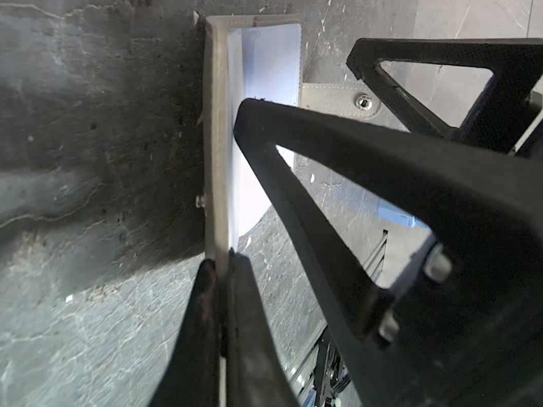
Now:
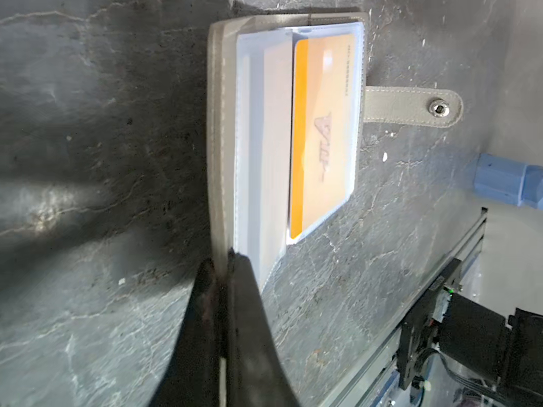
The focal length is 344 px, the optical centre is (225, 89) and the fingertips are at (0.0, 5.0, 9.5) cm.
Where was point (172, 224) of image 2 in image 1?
[125, 236]
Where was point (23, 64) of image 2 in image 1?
out of view
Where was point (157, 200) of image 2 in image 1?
[112, 210]
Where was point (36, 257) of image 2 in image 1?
out of view
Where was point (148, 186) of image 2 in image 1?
[105, 195]
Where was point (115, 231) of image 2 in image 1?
[68, 242]
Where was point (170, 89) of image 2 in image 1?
[134, 96]
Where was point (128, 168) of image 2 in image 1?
[88, 175]
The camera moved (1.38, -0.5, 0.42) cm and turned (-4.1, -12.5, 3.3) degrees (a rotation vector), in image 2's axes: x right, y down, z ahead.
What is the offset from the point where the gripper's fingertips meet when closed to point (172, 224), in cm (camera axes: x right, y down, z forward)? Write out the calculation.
Same point in image 1: (125, 236)
Lens distortion: small
Corrected for the turn = (125, 236) rotated by (4.1, 12.5, -3.3) degrees = (212, 206)
Parallax in x = 212 - 172 = 40 px
Pixels from centre = 212 - 225 = -13 px
Depth = (focal length * move right - pixels from centre * move ahead) / parallax = (344 * 1.38 - (-13) * 0.42) / 40 = (474.72 - (-5.46)) / 40 = 480.18 / 40 = 12.0 cm
Right of the camera ≈ -1.9 cm
Down from the camera ≈ 4.4 cm
Offset = (right, down, depth) - fingertips = (-1.9, 4.4, 12.0) - (0.0, 5.0, 9.5) = (-1.9, -0.6, 2.5) cm
Would closing now pinch that exact spot? no
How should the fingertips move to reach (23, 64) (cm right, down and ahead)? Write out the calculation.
Same point in image 1: out of view, so can't triangulate
Estimated depth ≈ 8.5 cm
Right of the camera = (x - centre x) * depth / focal length = (23 - 225) * 8.5 / 344 = -5.0 cm
Down from the camera = (y - centre y) * depth / focal length = (64 - 89) * 8.5 / 344 = -0.6 cm
Offset = (right, down, depth) - fingertips = (-5.0, -0.6, 8.5) - (0.0, 5.0, 9.5) = (-5.0, -5.6, -1.0) cm
Would closing now pinch that exact spot? no
